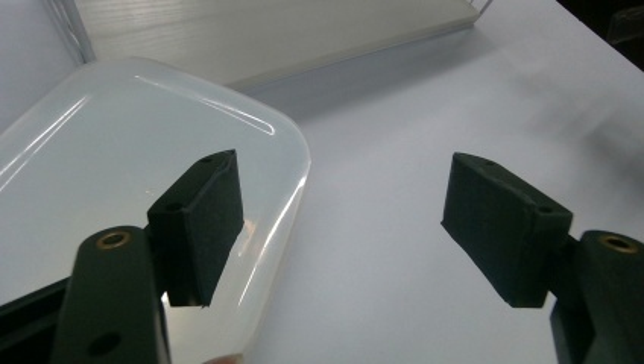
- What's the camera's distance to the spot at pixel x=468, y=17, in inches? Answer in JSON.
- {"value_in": 15}
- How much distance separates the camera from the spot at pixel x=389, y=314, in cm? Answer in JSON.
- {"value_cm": 19}
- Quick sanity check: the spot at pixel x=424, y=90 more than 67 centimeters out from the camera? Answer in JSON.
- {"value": false}
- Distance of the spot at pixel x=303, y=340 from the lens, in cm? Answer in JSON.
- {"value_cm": 17}
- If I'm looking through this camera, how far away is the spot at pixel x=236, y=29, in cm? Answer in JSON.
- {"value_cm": 25}
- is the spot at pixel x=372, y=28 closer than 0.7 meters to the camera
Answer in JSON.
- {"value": true}
